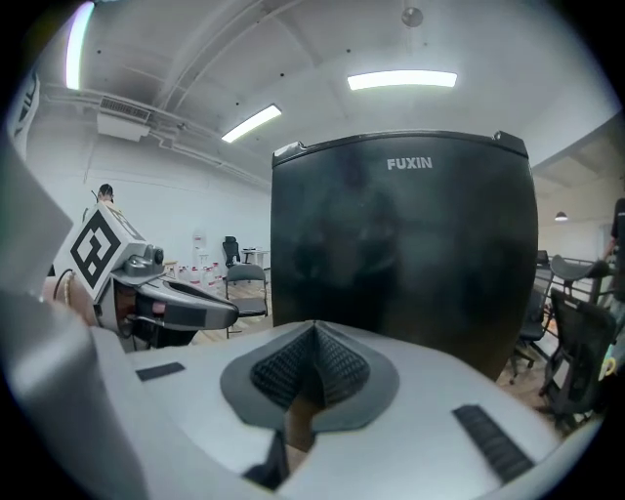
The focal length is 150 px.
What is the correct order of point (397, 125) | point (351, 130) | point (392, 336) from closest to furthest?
point (392, 336), point (397, 125), point (351, 130)

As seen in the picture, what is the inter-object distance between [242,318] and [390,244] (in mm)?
2226

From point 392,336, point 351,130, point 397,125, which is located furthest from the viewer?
point 351,130

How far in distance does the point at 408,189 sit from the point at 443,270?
0.100 metres

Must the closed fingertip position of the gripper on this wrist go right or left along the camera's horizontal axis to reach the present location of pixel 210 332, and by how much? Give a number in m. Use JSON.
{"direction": "left", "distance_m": 1.272}

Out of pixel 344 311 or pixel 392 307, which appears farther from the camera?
pixel 344 311

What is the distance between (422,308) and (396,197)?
133 mm

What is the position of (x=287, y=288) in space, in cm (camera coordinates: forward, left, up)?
(22.3, 4.3, -6.0)

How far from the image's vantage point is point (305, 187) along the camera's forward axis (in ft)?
0.649

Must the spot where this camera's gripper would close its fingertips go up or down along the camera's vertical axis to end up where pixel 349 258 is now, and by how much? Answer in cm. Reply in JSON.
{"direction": "up", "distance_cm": 4.3}

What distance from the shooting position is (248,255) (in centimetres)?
412.7

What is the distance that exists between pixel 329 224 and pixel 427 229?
0.116 meters

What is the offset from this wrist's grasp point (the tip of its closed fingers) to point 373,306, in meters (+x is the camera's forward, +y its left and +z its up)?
(0.063, -0.079, -0.017)

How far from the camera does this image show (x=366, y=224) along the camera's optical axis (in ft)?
0.551

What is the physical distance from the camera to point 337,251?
0.607ft

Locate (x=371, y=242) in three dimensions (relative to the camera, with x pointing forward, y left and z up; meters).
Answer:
(0.167, -0.066, 0.009)

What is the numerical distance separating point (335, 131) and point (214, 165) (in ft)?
10.113

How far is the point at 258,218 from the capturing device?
458.9 centimetres

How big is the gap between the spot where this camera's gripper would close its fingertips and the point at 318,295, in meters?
0.095

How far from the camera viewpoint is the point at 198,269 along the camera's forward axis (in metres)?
2.757

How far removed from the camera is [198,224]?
9.601ft

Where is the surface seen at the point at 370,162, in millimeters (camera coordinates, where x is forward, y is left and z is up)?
(159, -68, 107)

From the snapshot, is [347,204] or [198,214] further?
[198,214]

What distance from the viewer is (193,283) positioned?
2.569 m

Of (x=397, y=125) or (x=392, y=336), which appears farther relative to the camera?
(x=397, y=125)

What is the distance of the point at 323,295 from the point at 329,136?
4.411 meters

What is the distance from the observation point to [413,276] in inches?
5.87
